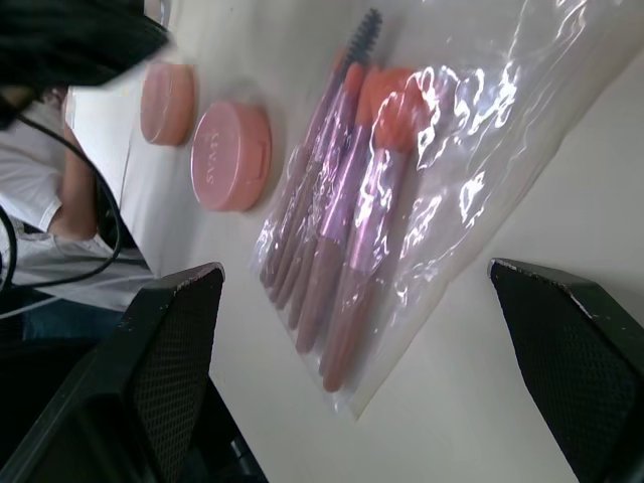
**Question:** Is the spot at pixel column 254, row 109 at less than 3 inches from the camera? Answer yes or no.
**Answer:** no

**Question:** Would you say the spot at pixel column 471, row 260 or the spot at pixel column 361, row 316 is farther from the camera?
**Answer:** the spot at pixel column 361, row 316

**Question:** So how far is the spot at pixel column 254, row 109 from the spot at pixel column 117, row 45 in inches?
**Answer:** 2.5 inches

**Question:** What distance separates the spot at pixel column 542, row 395 from the spot at pixel column 471, row 260 in inches?
**Answer:** 1.4 inches

**Question:** Is the spot at pixel column 442, row 73 further away from the camera than the spot at pixel column 542, row 395? Answer yes or no.
**Answer:** yes

